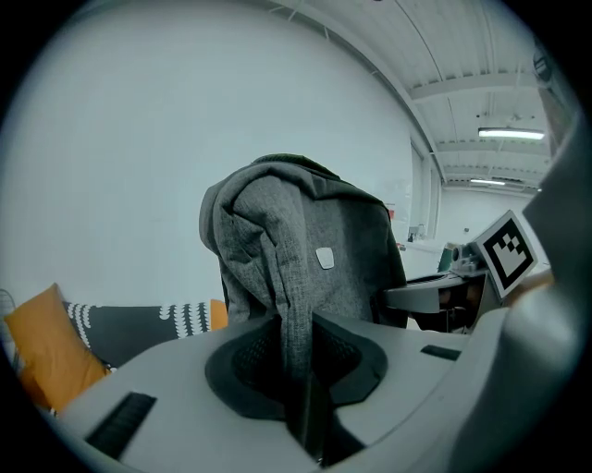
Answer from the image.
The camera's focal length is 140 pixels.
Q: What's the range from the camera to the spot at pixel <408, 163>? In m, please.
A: Close to 1.395 m.
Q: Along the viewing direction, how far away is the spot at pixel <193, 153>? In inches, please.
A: Approximately 16.7 in.
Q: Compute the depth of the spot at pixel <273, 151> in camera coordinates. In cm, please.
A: It's 58.2 cm away.
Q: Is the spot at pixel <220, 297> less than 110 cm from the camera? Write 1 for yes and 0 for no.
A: 1
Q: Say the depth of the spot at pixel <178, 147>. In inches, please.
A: It's about 15.2 in away.
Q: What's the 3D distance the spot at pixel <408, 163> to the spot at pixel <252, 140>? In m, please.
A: Close to 1.927 m.
